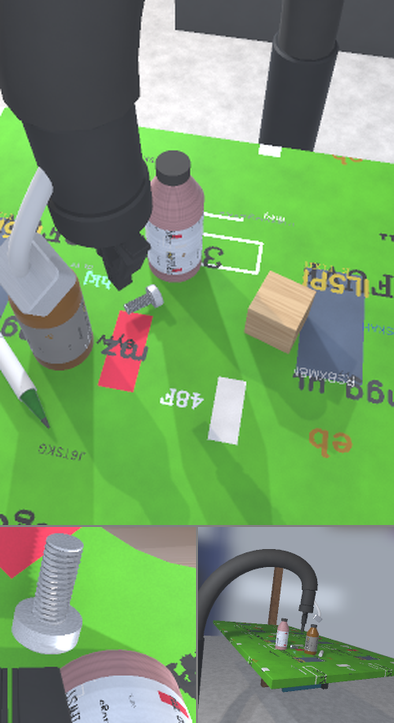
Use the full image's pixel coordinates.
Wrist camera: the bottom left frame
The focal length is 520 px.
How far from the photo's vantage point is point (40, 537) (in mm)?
168

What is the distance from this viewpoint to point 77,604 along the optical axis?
0.607ft

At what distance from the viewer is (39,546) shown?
0.17 meters

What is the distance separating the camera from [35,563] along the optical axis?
6.83 inches

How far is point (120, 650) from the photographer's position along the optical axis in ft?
0.65

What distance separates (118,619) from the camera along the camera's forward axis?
7.51 inches
